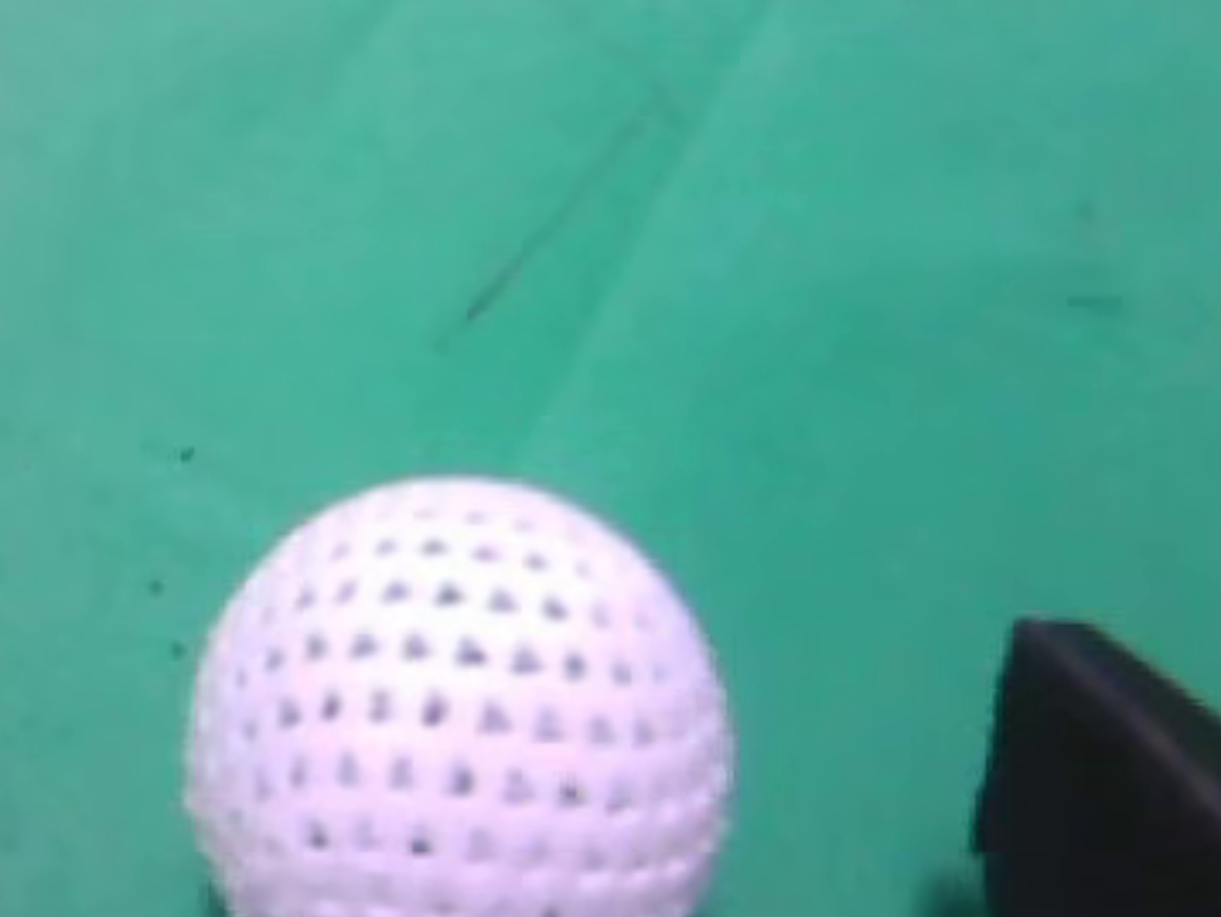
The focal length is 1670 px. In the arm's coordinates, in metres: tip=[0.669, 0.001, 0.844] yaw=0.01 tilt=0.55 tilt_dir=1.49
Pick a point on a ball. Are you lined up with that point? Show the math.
Ball: pixel (462, 720)
Going straight down, the gripper lands at: (444, 746)
Gap right in the image ≈ 0.000 m
Gap up in the image ≈ 0.003 m
Image right, in the arm's axes = (cos(yaw), sin(yaw)) = (cos(0.01), sin(0.01)) = (1.000, 0.010)
Image up, in the arm's axes = (-sin(yaw), cos(yaw)) = (-0.010, 1.000)
Move = gap right · image right + gap up · image up = 0.000 · (1.000, 0.010) + 0.003 · (-0.010, 1.000) = (0.000, 0.003) m
New position = tip + move = (0.669, 0.001) + (0.000, 0.003) = (0.669, 0.004) m
Distance to move = √(0.000² + 0.003²) = 0.003 m
Lined up (within 0.02 m)? 0.003 < 0.02, so yes
